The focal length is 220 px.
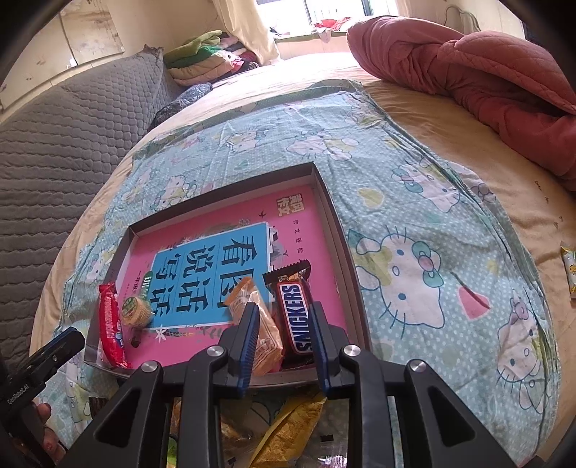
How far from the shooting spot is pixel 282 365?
0.138 meters

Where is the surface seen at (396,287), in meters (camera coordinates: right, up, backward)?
(0.094, -0.029, -0.169)

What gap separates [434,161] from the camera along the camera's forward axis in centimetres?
24.0

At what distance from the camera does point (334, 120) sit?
14.84 inches

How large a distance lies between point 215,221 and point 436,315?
264 mm

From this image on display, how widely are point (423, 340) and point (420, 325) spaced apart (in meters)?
0.013

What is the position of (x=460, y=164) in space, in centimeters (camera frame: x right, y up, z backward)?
(25.8, 12.9, -23.0)

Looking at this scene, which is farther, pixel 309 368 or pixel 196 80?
pixel 196 80

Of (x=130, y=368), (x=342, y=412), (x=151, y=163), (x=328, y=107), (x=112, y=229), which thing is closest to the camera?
(x=342, y=412)

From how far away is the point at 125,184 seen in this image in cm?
47.3

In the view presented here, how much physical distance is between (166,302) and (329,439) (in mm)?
206

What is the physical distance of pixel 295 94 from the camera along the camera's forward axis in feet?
1.613

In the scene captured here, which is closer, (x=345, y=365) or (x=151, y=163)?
(x=345, y=365)

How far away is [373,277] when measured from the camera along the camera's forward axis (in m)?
0.180

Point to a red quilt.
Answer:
(504, 83)

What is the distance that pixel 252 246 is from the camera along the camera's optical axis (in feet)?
0.758

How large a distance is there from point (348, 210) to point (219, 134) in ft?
1.301

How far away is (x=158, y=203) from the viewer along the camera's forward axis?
0.360 metres
